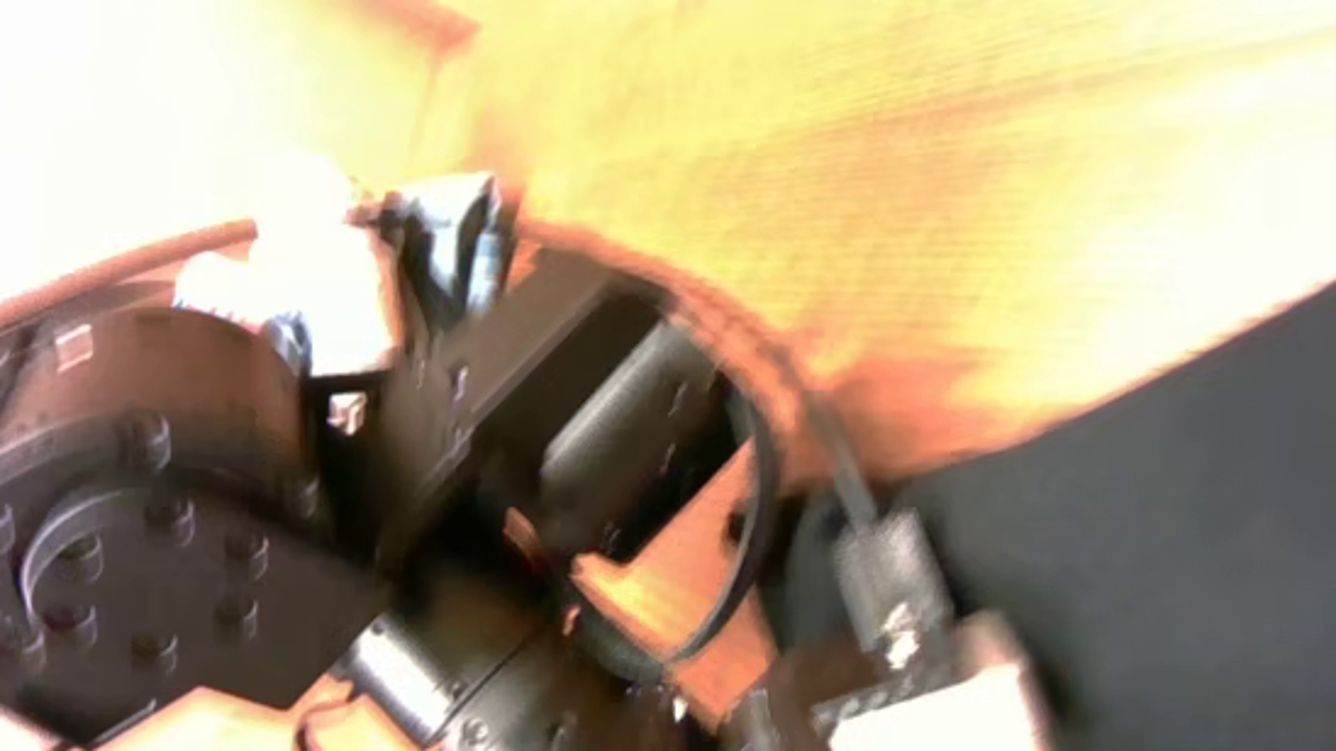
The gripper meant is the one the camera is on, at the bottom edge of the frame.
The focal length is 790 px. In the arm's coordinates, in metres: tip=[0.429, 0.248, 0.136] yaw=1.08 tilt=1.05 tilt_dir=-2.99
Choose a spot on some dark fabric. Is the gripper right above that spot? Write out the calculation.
Dark fabric: pixel (1229, 544)
Spot straight below the gripper: (1137, 722)
Error right in the picture ≈ 0.026 m
Error up in the picture ≈ 0.039 m
Picture right, in the arm's axes = (cos(yaw), sin(yaw)) = (cos(1.08), sin(1.08)) = (0.471, 0.882)
Picture up, in the arm's axes = (-sin(yaw), cos(yaw)) = (-0.882, 0.471)
Move = error right × picture right + error up × picture up = 0.026 × (0.471, 0.882) + 0.039 × (-0.882, 0.471) = (-0.022, 0.041) m
Goal = tip + move = (0.429, 0.248) + (-0.022, 0.041) = (0.407, 0.289) m
Distance to move = √((-0.022)² + 0.041²) = 0.047 m
Lined up (within 0.02 m)? 0.047 ≥ 0.02, so no
